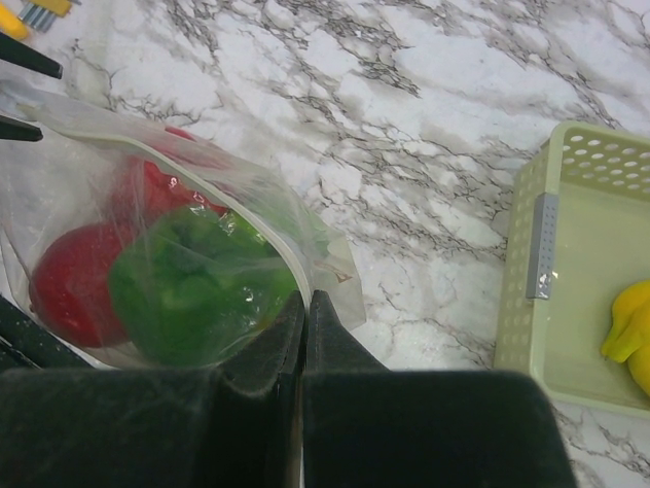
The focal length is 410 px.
depth from camera for the point at (66,39)
(Unit: centimeters)
Looking through the camera, the point at (66,39) is about 39.2 cm away.
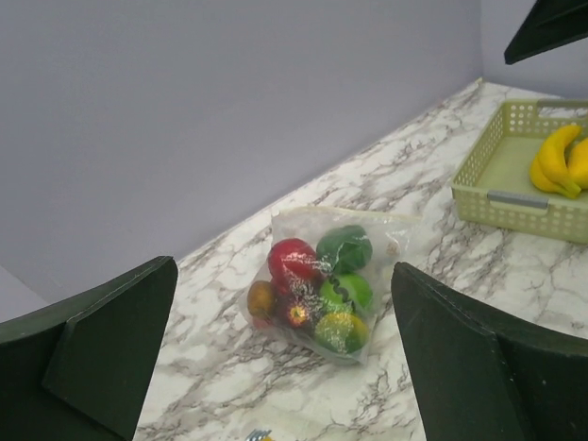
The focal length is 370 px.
depth from camera for the point at (17,330)
(Unit: centimeters)
Looking through the camera, the point at (17,330) is about 7.4 cm away.
